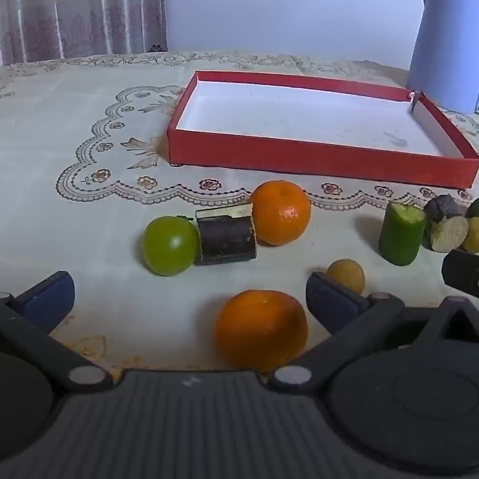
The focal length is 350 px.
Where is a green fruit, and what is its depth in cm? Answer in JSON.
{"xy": [170, 238], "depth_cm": 19.4}
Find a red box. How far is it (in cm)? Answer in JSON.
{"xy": [306, 125], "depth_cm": 37.2}
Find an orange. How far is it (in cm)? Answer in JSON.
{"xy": [261, 327], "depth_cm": 13.7}
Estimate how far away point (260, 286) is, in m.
0.197
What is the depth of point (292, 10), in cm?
105.1
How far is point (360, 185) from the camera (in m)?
0.281
